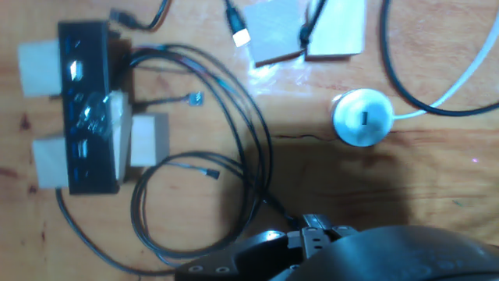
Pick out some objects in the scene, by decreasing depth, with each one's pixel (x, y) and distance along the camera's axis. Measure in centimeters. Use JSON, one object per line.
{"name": "black cable", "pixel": [256, 185], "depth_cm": 39.4}
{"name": "black cable", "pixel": [137, 104], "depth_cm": 38.7}
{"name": "black USB connector", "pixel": [241, 37], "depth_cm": 37.1}
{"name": "black cable", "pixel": [127, 19], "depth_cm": 36.3}
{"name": "black USB connector", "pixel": [126, 19], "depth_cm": 36.3}
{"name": "white round USB dock", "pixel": [360, 117], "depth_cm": 36.1}
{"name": "white block", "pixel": [150, 144], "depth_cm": 34.3}
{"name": "white block", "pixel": [49, 152], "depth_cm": 34.0}
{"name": "white block", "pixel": [39, 62], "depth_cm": 33.2}
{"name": "white block", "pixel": [274, 26], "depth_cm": 32.0}
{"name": "white block", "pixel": [339, 30], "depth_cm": 32.0}
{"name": "black cable", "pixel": [306, 31], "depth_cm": 31.8}
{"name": "white block", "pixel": [121, 112], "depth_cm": 31.2}
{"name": "black USB hub panel", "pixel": [91, 56], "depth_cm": 30.1}

